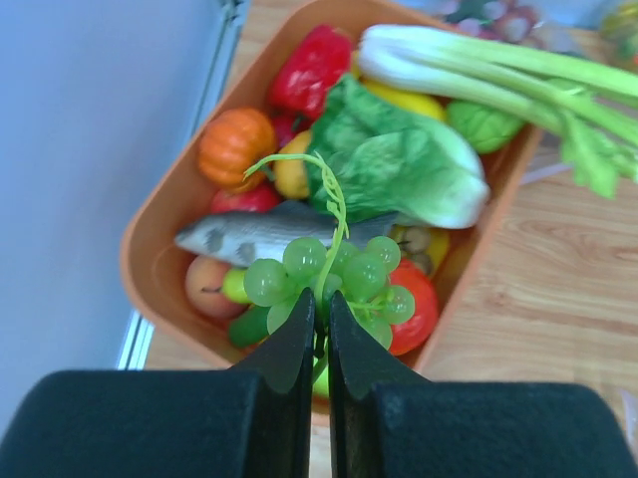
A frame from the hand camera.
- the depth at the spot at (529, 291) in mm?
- 475 mm
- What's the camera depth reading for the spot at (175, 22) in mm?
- 516 mm
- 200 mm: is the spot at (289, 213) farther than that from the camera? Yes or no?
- yes
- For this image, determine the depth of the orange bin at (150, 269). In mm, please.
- 354 mm
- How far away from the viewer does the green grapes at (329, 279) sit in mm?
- 146 mm
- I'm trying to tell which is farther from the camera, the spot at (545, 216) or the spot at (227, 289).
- the spot at (545, 216)
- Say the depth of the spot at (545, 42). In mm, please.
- 459 mm
